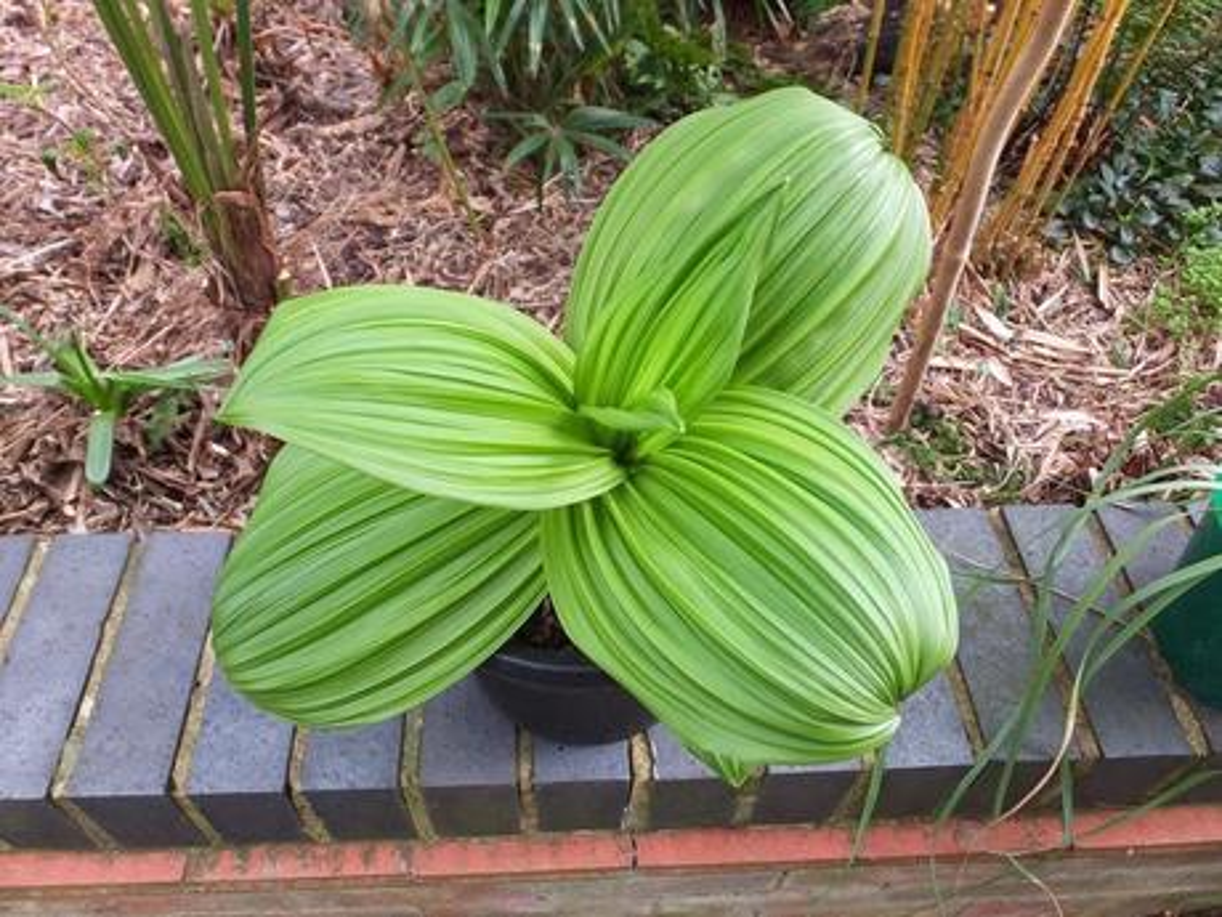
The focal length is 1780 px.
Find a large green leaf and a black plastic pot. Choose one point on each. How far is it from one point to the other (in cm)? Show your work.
Large green leaf: at (755, 586), depth: about 127.2 cm
Black plastic pot: at (561, 695), depth: about 151.0 cm
Offset in the image plane: about 18.2 cm
Depth offset = 151.0 - 127.2 = 23.8 cm
Distance = sqrt(offset in the image plane^2 + depth offset^2) = sqrt(18.2^2 + 23.8^2) = 30.0 cm
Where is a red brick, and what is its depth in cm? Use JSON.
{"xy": [301, 862], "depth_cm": 173.3}
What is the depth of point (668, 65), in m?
2.234
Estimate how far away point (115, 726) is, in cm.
165.2
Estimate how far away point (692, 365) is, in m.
1.337
